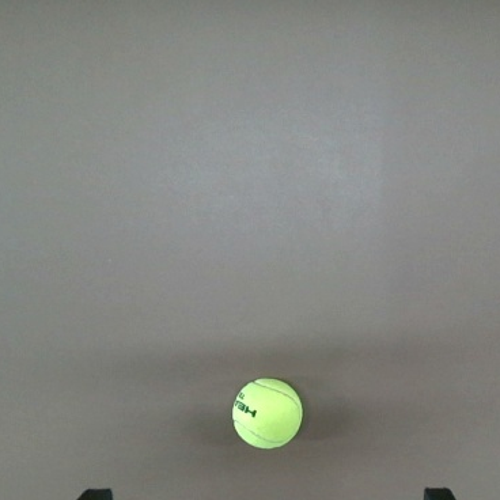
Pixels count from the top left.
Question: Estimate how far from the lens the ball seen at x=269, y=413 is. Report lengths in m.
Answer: 0.473 m

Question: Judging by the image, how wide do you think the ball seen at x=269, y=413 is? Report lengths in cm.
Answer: 6.5 cm

